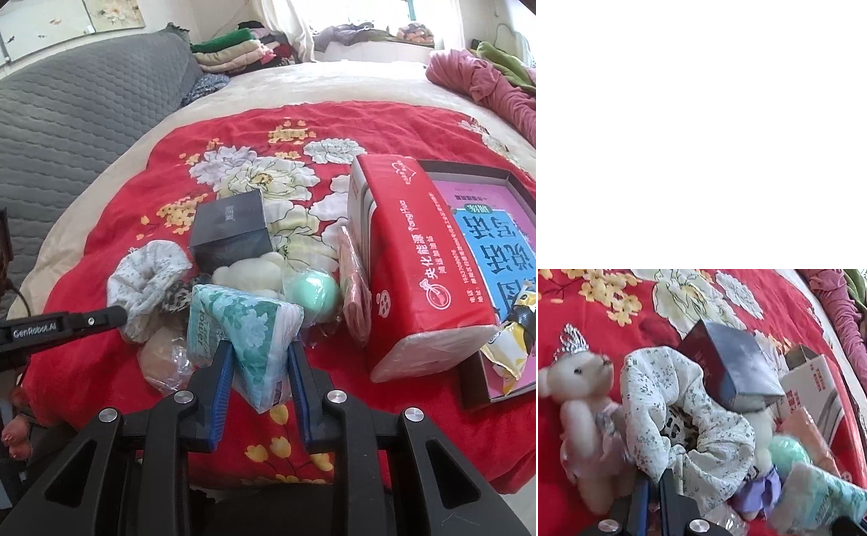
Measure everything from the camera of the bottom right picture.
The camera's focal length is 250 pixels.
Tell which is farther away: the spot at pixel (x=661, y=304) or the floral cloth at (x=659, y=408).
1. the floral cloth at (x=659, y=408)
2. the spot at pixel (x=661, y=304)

2.

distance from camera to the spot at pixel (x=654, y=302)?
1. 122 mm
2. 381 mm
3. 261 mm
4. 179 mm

3.

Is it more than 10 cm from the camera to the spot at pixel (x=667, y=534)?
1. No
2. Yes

1.

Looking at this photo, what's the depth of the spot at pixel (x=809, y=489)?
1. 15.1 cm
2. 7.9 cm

1.

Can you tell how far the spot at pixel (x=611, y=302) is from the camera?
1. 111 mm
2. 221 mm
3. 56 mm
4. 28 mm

2.

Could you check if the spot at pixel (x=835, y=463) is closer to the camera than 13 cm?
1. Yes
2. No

2.

